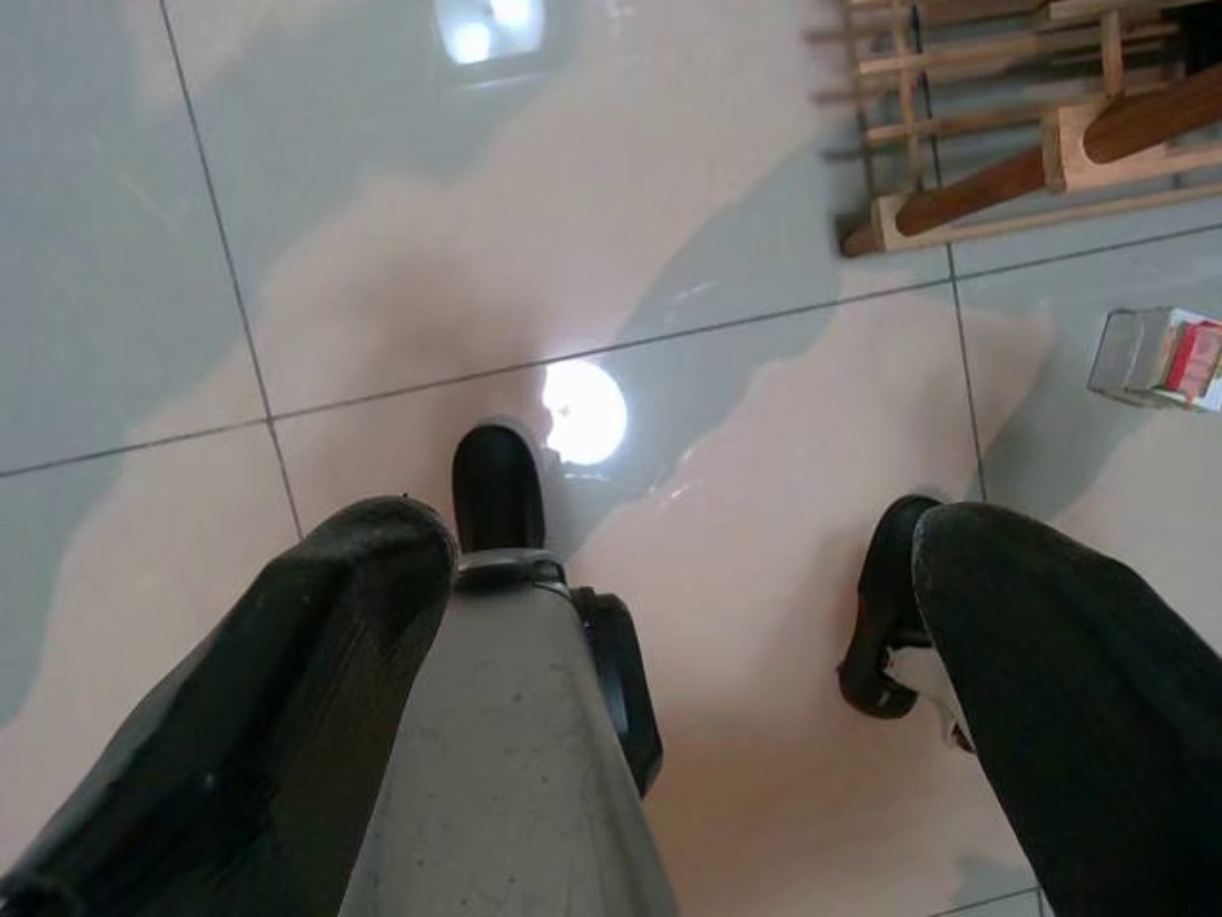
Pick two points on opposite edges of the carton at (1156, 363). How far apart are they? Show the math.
Real span ≈ 8.1 cm
Opposite edges: (1153, 403), (1162, 306)
Span in the image = √((1162 - 1153)² + (403 - 306)²) = 97 px
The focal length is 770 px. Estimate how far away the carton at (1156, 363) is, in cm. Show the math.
Depth = focal length × real span / span in the image = 770 × 8.1 / 97 = 64.3 cm
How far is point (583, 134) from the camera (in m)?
0.628
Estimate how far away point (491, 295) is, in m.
0.640
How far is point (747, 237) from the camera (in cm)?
65.4
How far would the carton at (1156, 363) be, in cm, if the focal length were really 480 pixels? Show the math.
Depth = focal length × real span / span in the image = 480 × 8.1 / 97 = 40.1 cm
